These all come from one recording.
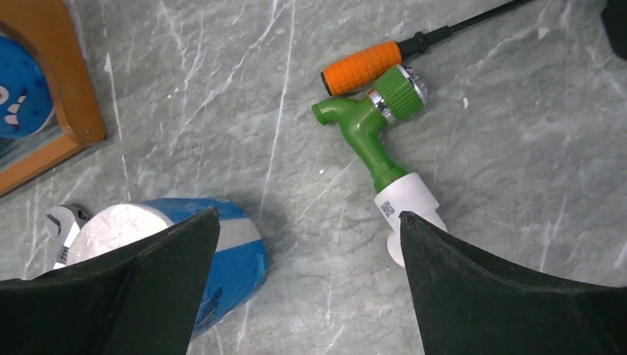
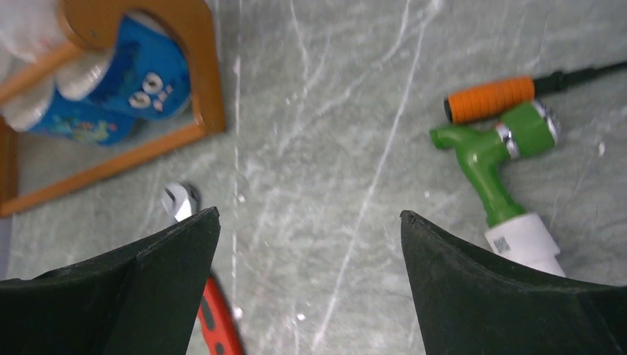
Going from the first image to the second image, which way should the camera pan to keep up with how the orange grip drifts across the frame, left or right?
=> Right.
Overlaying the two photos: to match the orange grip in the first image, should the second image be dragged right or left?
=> Left.
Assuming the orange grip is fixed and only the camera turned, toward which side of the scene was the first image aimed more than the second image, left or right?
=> Right.
